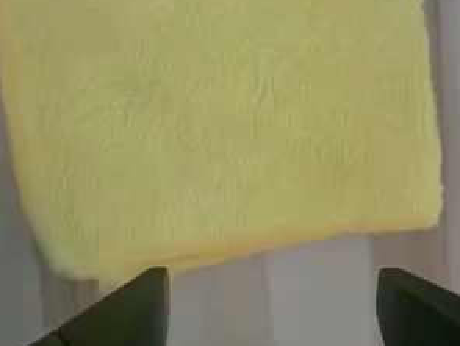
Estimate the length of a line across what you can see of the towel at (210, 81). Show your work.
Physical span ≈ 15.5 cm
Edges: (3, 104), (427, 57)
Apparent span = √((427 - 3)² + (104 - 57)²) = 427 px
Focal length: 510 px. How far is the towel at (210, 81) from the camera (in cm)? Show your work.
Depth = focal length × physical span / apparent span = 510 × 15.5 / 427 = 18.5 cm
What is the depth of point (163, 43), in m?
0.173
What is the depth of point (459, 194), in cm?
21.2
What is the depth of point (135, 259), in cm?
18.8
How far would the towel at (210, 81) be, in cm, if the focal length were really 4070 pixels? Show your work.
Depth = focal length × physical span / apparent span = 4070 × 15.5 / 427 = 147.7 cm
